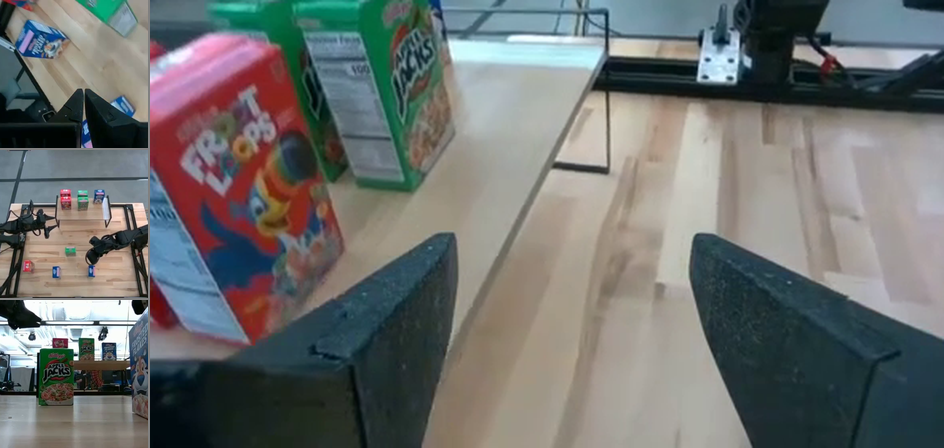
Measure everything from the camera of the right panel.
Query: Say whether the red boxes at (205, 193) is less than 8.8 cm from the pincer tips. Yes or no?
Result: no
